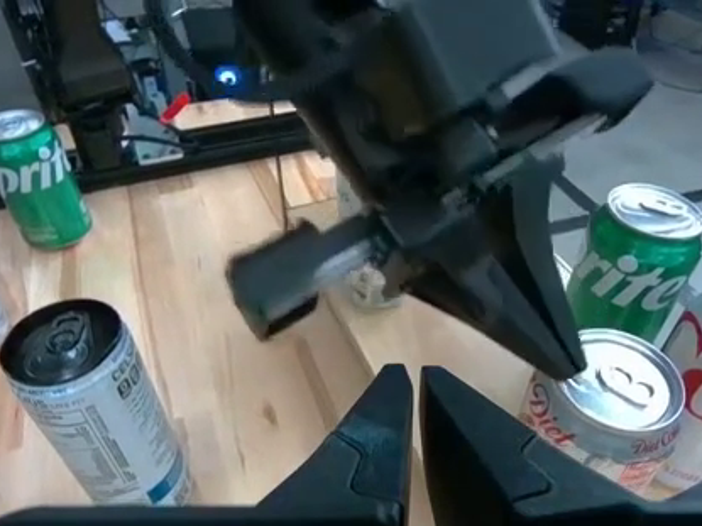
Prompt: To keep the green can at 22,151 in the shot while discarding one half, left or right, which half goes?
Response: right

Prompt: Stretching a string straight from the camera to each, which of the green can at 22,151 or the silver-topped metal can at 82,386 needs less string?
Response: the silver-topped metal can

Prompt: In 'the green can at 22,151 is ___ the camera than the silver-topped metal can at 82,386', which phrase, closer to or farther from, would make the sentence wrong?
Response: closer to

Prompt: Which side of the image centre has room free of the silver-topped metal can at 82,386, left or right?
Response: right

